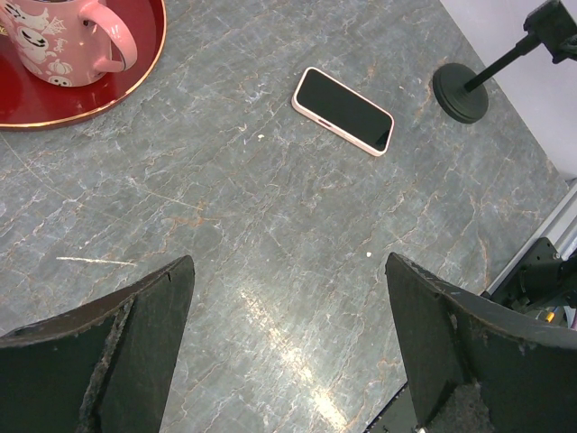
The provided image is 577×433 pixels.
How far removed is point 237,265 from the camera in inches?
15.37

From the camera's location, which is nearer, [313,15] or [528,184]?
[313,15]

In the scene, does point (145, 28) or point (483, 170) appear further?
point (483, 170)

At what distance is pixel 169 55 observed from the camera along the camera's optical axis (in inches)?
16.89

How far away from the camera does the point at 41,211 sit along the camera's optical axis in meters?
0.33

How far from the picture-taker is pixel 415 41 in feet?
2.01

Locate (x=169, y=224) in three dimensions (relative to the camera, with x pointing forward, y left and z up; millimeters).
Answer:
(375, 132, -7)

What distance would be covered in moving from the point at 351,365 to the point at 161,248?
25.0cm

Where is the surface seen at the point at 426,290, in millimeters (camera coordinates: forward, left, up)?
(102, -38, -21)

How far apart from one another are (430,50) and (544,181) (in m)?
0.32

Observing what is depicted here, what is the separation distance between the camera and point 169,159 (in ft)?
1.29

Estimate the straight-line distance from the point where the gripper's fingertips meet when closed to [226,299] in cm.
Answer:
24.7

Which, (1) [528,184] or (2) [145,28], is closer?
(2) [145,28]

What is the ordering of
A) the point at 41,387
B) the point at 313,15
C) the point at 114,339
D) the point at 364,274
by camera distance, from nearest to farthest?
1. the point at 41,387
2. the point at 114,339
3. the point at 364,274
4. the point at 313,15

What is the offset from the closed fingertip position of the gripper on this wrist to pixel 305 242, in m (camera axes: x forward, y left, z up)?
(0.279, -0.015, -0.011)

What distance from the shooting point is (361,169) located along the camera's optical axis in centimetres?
49.1

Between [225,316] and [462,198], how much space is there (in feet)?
1.31

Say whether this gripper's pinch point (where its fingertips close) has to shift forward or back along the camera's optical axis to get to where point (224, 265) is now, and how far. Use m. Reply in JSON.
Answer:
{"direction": "forward", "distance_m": 0.236}

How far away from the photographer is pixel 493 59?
68.0cm

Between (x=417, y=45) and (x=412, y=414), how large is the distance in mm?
573

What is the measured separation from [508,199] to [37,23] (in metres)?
0.66

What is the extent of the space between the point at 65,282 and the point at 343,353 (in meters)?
0.30

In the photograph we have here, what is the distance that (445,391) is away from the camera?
0.297ft

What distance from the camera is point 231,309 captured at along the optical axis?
37.5 centimetres

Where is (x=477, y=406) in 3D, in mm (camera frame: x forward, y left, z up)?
(75, -39, -40)

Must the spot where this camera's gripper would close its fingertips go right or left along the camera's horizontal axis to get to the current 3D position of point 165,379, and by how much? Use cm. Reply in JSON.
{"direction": "left", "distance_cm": 4.1}

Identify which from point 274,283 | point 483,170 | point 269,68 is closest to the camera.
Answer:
point 274,283
